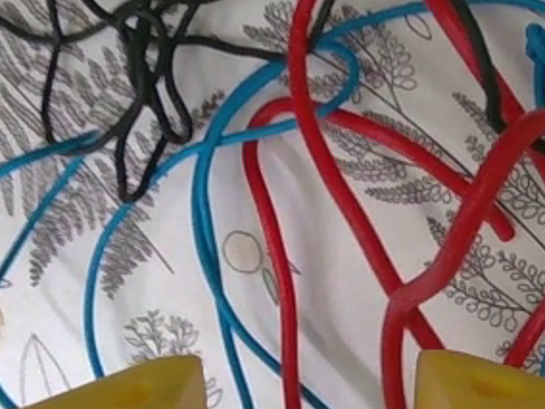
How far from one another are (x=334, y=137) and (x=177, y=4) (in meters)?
0.041

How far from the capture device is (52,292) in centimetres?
16.6

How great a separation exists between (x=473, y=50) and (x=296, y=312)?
0.187 feet

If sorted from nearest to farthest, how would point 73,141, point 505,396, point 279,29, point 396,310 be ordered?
point 505,396 < point 396,310 < point 279,29 < point 73,141

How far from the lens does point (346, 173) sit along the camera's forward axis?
136 mm

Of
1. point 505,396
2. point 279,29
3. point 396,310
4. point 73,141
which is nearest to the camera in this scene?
point 505,396

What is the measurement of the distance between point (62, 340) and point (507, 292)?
0.094m

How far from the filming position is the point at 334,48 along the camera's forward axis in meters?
0.132

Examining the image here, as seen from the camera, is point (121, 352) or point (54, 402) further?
point (121, 352)

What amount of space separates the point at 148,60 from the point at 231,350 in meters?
0.059

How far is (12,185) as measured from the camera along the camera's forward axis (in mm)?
166

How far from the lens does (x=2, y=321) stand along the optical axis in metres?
0.172

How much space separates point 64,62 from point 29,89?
0.035 ft

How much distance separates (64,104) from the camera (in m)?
0.158

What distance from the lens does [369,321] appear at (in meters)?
0.139

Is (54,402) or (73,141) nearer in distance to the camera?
(54,402)

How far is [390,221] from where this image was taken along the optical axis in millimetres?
134

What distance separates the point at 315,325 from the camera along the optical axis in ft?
0.469

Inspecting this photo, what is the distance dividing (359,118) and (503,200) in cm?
2.8

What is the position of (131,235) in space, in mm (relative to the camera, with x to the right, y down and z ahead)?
(-29, 6, 156)

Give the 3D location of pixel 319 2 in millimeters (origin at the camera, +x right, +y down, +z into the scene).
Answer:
(9, -37, 133)

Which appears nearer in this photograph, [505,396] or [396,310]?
[505,396]

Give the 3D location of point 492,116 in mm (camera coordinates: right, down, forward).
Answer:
(36, -15, 122)
